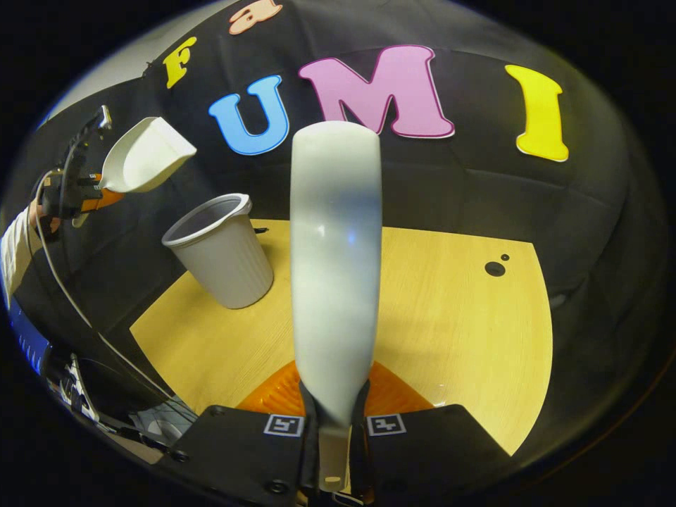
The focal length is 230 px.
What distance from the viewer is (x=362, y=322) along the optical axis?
9.8cm

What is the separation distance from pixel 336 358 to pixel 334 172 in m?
0.095

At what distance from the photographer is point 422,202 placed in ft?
1.862

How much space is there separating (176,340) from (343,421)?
0.542 meters

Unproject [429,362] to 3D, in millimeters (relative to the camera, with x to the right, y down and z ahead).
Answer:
(153, 204, 311)

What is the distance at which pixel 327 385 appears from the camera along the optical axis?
96 millimetres

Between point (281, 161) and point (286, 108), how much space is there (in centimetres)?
19.8

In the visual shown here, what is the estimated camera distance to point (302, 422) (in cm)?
6.3

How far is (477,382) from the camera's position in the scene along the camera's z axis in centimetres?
25.4

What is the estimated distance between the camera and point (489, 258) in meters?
0.482

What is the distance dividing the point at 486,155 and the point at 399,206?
11.60 inches

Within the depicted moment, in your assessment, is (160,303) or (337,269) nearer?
(337,269)

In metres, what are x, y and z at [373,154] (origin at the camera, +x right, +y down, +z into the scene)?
(0.017, -0.052, 0.094)

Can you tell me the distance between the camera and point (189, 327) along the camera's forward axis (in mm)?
455

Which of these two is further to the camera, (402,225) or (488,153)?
(402,225)

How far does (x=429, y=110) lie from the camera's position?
1.235ft

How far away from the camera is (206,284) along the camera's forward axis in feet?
1.431

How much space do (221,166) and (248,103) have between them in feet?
1.056

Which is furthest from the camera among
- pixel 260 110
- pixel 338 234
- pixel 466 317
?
pixel 260 110

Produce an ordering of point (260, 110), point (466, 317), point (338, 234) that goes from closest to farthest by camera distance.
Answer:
1. point (338, 234)
2. point (466, 317)
3. point (260, 110)

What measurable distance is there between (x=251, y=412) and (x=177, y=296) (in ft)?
2.273

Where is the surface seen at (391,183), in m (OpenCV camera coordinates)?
(0.143, -0.212, 0.563)

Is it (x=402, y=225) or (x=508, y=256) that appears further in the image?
(x=402, y=225)
